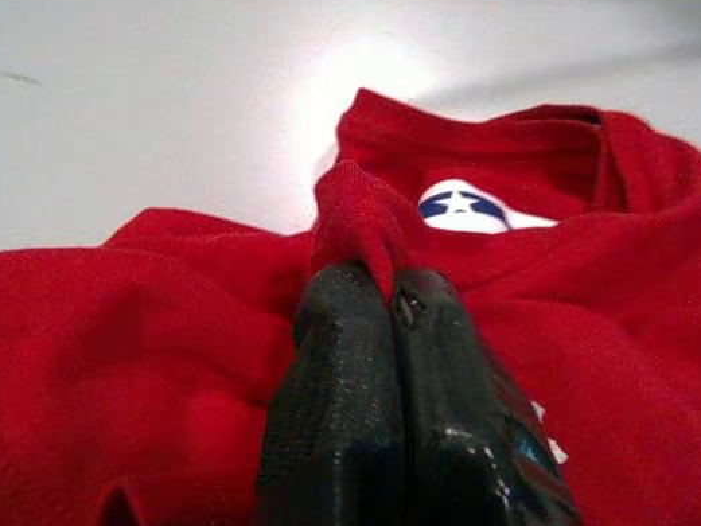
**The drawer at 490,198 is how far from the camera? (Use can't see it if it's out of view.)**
can't see it

**What depth would a depth sensor at the camera report for the point at 249,272?**
128 millimetres

